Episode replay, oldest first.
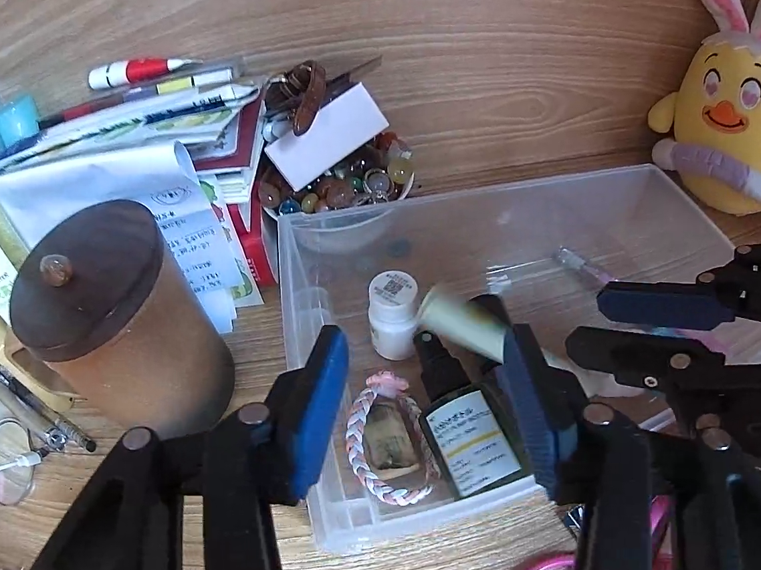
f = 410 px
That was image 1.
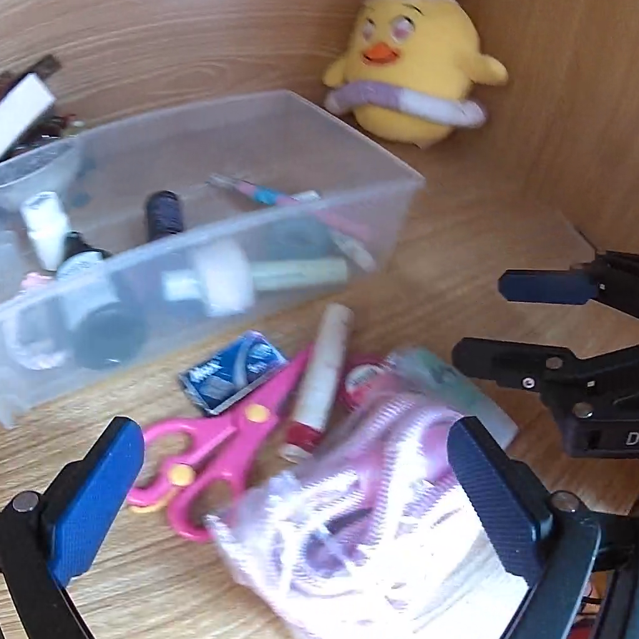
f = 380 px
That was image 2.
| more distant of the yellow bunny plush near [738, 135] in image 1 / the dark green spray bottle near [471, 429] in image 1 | yellow bunny plush |
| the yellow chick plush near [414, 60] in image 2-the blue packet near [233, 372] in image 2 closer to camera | blue packet |
